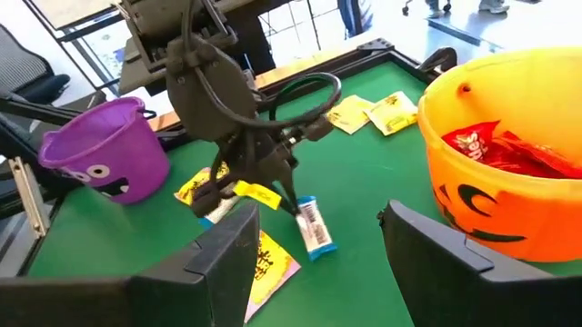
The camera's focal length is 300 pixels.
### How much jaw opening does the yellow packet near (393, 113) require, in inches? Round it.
It's about 3in across.

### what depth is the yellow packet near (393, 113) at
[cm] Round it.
It's 46cm away.

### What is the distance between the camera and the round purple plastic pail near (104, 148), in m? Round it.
The round purple plastic pail near (104, 148) sits about 0.40m away.

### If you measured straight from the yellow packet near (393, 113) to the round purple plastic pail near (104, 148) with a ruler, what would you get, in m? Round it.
0.43m

